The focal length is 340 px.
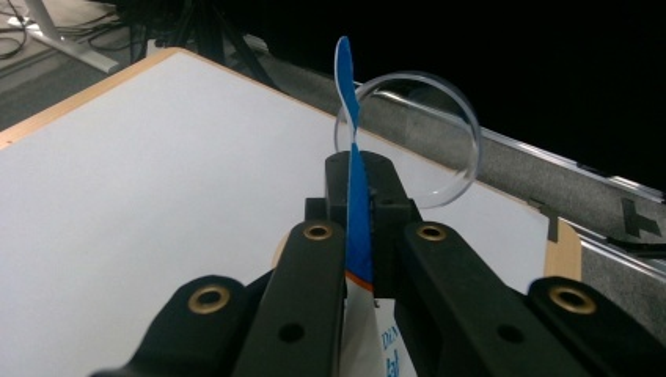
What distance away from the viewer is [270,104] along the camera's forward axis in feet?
1.378

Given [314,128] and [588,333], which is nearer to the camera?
[588,333]

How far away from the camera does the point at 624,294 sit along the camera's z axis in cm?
109.2

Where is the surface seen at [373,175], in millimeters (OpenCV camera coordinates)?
(12, -4, 103)

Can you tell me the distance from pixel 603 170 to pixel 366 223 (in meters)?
1.325

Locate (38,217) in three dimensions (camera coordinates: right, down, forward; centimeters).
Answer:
(-24.9, 2.4, 28.6)

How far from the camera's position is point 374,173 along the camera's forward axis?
0.104 meters

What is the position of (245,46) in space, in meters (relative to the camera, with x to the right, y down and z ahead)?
(-0.345, -0.564, 1.346)

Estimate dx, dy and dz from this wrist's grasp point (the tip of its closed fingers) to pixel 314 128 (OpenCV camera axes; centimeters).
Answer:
(-2.6, -6.7, 29.6)

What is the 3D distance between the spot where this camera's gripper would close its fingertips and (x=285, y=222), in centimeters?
21.7

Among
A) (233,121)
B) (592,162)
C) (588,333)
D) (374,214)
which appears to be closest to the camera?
(588,333)

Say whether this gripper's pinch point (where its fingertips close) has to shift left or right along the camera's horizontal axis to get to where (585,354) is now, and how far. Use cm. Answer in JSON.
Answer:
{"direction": "right", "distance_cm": 3.3}

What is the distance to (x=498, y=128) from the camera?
3.778 feet

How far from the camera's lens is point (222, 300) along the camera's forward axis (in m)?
0.060

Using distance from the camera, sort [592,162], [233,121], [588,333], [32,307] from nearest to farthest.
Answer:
[588,333], [32,307], [233,121], [592,162]

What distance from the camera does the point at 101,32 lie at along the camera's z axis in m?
1.595

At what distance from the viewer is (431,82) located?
0.521ft

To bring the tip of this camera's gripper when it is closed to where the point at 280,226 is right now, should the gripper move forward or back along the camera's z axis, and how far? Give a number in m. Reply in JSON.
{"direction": "forward", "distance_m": 0.205}

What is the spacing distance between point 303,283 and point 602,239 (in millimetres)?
1454

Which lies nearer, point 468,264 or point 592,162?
point 468,264

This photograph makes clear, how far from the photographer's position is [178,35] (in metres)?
1.328

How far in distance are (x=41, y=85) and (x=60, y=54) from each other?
0.736 ft

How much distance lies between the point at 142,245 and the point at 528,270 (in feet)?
1.140

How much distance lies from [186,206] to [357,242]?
0.265 meters

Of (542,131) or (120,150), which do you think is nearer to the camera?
(120,150)

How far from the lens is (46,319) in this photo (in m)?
0.239

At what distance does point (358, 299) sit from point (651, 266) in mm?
1490
